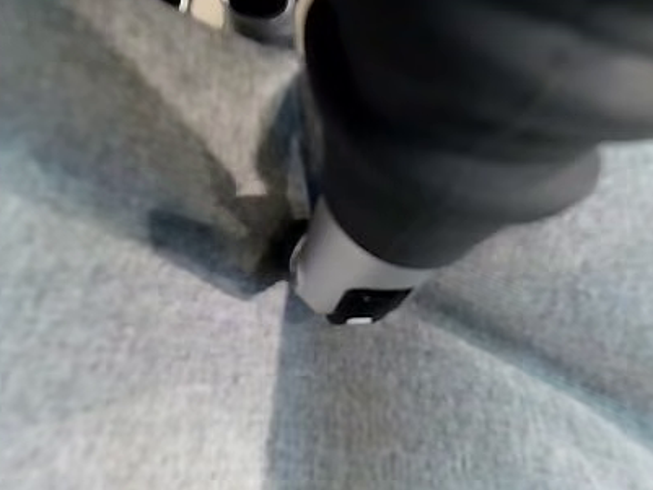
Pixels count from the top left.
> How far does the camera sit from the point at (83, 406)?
Estimated at 3.5 inches.
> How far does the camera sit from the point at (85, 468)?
Estimated at 3.2 inches.
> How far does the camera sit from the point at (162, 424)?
Estimated at 3.6 inches.
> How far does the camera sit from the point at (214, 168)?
Estimated at 4.7 inches.
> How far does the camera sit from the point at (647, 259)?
Estimated at 4.4 inches.
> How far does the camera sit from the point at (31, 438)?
Estimated at 3.2 inches.
